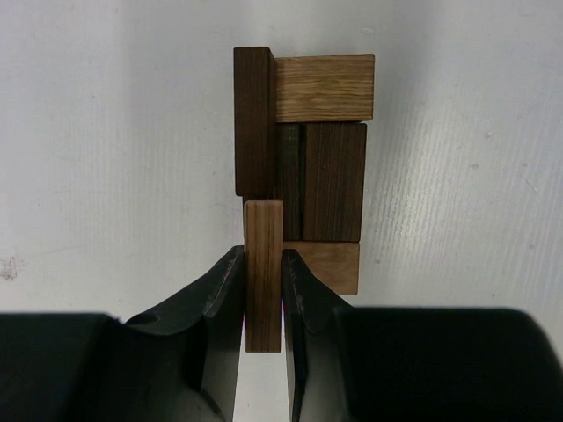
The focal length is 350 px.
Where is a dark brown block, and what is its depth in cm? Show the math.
Pixel: (335, 149)
Endpoints: (332, 241), (336, 123)
Apparent span = √((336 - 332)² + (241 - 123)²) = 118 px
Actual span ≈ 5.9 cm
Depth = focal length × actual span / apparent span = 350 × 5.9 / 118 = 17.5 cm
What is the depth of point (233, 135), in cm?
19.8
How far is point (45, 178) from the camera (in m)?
0.215
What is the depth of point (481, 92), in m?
0.181
